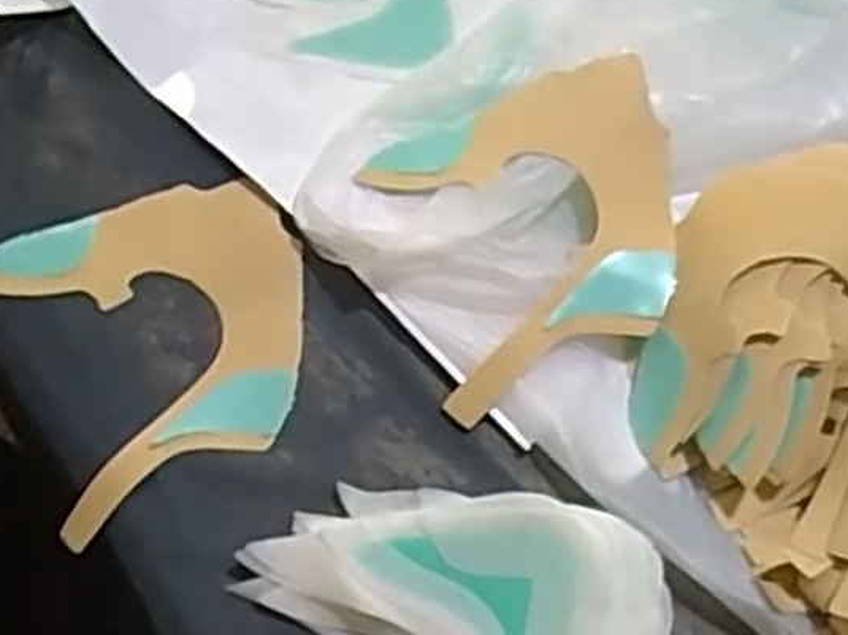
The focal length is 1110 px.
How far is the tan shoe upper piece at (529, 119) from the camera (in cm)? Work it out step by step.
Edge pixels: (357, 181), (644, 72)
Physical span ≈ 17.1 cm
Span in the image = √((644 - 357)² + (181 - 72)²) = 307 px
Depth = focal length × physical span / span in the image = 1110 × 17.1 / 307 = 61.8 cm
